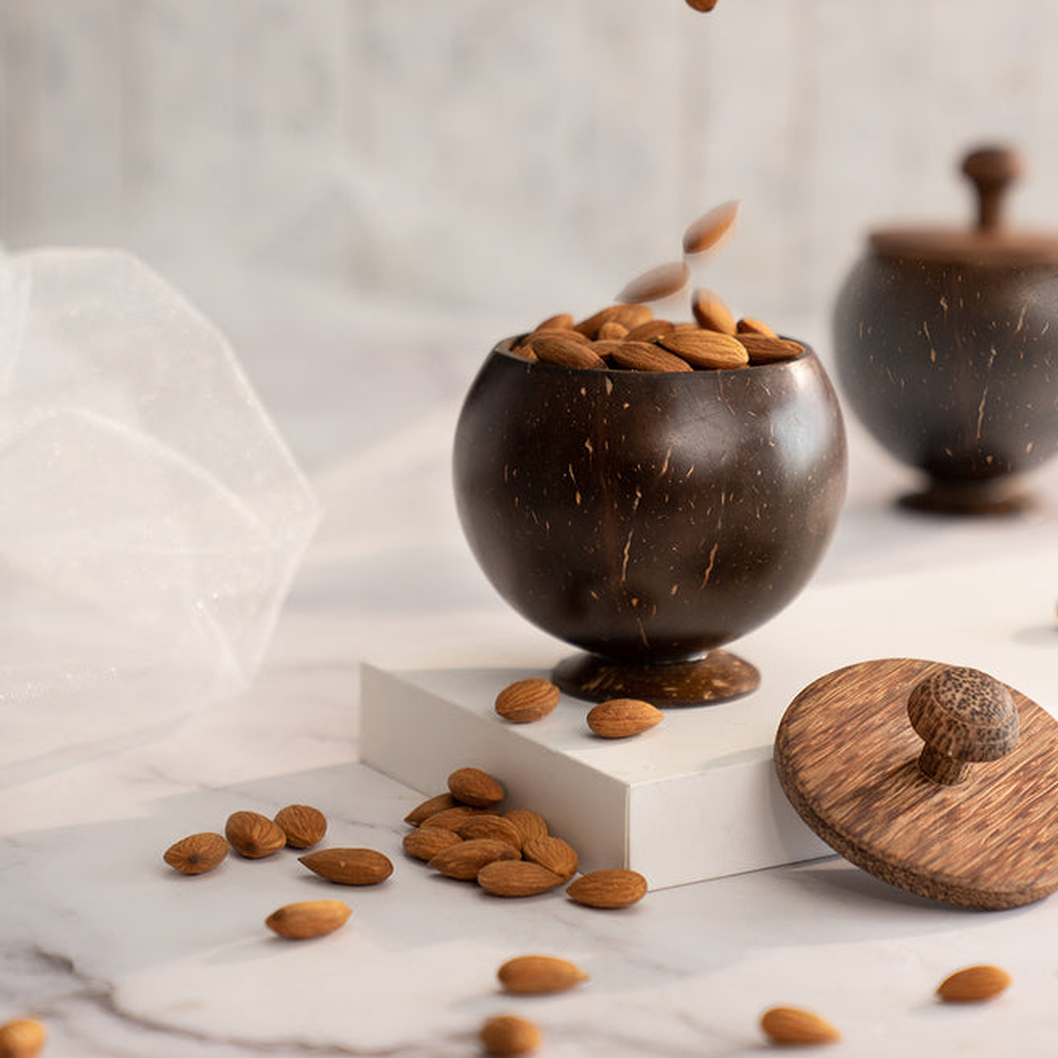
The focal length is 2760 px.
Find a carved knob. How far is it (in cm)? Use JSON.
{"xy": [960, 721], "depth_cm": 69.0}
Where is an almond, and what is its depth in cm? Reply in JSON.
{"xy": [539, 975], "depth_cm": 64.5}
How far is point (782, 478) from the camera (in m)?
0.730
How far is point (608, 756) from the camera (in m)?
0.716
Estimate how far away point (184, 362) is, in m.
0.856
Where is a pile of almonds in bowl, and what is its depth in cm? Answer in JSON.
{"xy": [656, 333], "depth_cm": 75.6}
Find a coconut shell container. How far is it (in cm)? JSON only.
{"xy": [650, 496], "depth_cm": 71.8}
